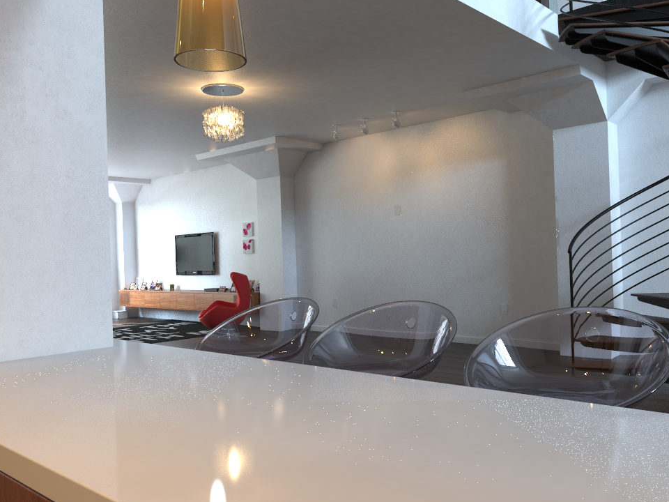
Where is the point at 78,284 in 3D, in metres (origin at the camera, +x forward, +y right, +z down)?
(2.35, -0.97, 0.13)

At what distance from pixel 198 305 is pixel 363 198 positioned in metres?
4.07

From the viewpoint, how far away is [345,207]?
953 centimetres

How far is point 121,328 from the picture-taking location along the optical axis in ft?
37.1

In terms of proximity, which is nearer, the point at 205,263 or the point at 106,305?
the point at 106,305

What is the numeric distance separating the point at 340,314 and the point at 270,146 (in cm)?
281

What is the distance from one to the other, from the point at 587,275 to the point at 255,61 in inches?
163

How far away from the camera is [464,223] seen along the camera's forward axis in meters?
8.10

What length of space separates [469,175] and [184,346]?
4549 mm

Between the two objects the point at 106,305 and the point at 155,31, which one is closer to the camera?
the point at 106,305

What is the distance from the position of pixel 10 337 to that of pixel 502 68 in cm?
525

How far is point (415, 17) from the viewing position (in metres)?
4.71

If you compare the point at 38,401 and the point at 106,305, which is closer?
the point at 38,401

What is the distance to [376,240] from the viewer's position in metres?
9.12

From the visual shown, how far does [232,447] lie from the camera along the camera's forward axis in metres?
1.07

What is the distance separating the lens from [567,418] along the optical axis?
46.4 inches

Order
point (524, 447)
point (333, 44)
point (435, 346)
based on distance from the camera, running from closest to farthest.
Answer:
point (524, 447)
point (435, 346)
point (333, 44)

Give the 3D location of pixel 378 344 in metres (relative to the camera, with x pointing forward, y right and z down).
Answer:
(2.25, 0.16, 0.34)

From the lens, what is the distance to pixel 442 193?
8.32 meters

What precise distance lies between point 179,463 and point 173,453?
0.19 ft

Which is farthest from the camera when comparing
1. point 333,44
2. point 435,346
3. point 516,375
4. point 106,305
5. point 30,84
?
point 333,44

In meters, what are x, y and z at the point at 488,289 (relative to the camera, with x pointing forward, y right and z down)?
(7.87, 1.97, 0.49)

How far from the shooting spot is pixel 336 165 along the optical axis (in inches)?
380
